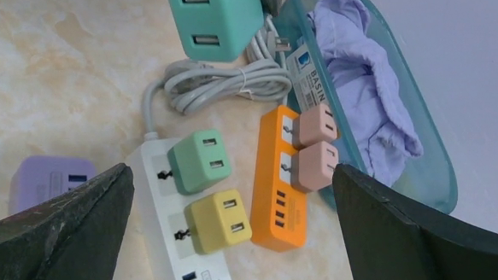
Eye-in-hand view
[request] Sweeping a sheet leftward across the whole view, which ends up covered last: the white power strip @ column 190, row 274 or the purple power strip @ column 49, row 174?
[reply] The purple power strip
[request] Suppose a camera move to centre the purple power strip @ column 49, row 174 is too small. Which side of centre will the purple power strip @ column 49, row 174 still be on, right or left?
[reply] Left
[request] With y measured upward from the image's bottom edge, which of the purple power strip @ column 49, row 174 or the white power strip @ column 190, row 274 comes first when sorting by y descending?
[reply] The purple power strip
